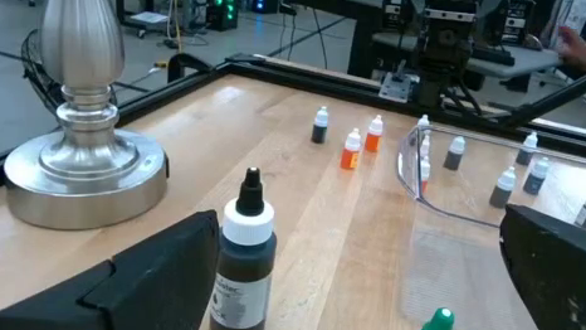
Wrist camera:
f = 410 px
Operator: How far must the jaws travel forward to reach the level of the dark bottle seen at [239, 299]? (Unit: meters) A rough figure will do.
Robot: Roughly 0.09 m.
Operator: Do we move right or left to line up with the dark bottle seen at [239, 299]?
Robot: Left.
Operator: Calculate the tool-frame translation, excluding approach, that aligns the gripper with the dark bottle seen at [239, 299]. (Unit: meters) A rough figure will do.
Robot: Left 0.06 m, down 0.11 m.
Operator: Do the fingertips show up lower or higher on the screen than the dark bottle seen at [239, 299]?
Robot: Higher.
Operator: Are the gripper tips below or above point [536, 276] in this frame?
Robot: Above.
